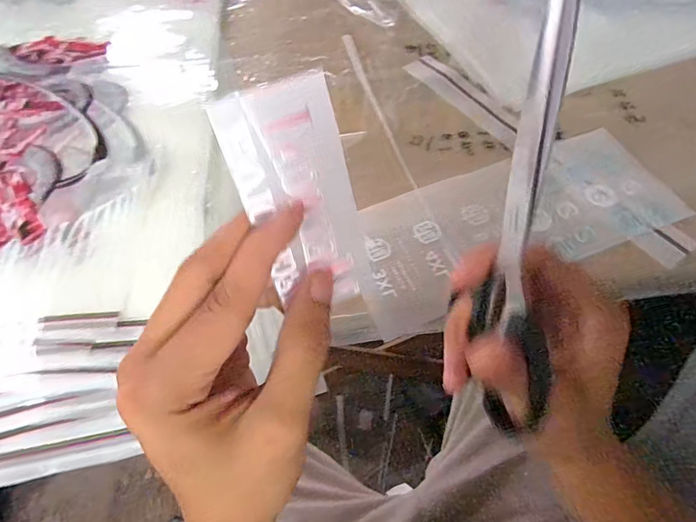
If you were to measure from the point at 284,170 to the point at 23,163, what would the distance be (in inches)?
15.18

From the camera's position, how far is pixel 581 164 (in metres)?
0.389

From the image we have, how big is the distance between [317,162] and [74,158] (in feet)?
1.178

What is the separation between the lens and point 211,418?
0.148m

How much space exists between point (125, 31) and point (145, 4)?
0.057m

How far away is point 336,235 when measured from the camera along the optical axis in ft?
0.565

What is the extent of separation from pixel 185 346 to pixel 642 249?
0.346 metres

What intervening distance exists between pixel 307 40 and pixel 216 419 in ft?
1.553

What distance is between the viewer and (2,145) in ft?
1.334

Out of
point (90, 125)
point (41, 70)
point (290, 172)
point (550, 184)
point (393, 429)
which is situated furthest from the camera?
point (41, 70)

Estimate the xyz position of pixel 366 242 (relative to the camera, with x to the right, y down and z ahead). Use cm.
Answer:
(1.5, -1.6, 35.1)

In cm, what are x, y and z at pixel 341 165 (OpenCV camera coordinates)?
(-0.3, -3.7, 16.1)

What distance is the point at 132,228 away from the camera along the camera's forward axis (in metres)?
0.353

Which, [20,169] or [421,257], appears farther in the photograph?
[20,169]

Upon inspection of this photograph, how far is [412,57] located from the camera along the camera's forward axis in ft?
1.570

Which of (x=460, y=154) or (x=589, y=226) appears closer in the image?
(x=589, y=226)

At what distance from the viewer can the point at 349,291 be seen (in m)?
0.329

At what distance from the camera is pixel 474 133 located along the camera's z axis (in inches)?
16.40

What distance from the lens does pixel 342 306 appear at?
32.6 centimetres

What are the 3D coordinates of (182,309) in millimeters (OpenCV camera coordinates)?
(-61, 18, 151)

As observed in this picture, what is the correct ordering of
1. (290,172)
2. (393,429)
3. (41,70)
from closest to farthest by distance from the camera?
(290,172)
(393,429)
(41,70)

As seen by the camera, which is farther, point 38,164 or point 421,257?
point 38,164

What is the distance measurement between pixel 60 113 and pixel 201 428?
434 millimetres
